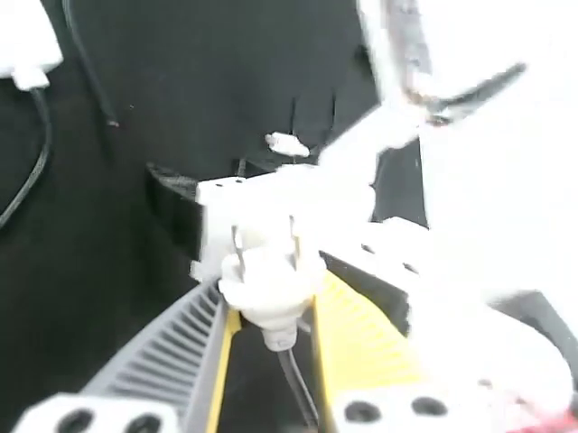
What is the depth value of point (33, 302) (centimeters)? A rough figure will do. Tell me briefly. In camera coordinates, point (33, 302) has a depth of 19 centimeters.
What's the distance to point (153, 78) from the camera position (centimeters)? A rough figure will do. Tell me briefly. Seen from the camera, point (153, 78) lies at a depth of 27 centimeters.
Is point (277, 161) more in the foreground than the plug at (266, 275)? No
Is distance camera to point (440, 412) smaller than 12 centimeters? Yes
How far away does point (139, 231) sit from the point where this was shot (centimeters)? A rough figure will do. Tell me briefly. The camera is separated from point (139, 231) by 24 centimeters.
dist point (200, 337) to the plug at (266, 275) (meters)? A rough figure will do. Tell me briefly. Point (200, 337) and the plug at (266, 275) sit about 0.03 meters from each other.
